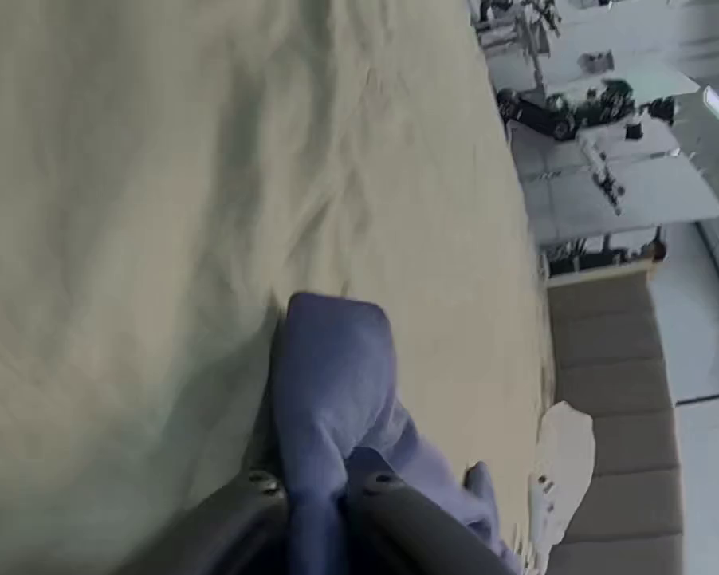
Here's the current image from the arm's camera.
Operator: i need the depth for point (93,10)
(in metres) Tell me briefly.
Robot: Maybe 0.071 metres.
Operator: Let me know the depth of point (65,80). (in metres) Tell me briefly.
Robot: Close to 0.067 metres.
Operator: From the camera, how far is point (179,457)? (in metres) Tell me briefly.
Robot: That's 0.087 metres.
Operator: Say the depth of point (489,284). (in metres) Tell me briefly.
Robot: Close to 0.457 metres.
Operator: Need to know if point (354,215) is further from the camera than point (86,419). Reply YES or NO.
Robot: YES.
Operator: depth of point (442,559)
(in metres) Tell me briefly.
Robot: I'd estimate 0.067 metres.
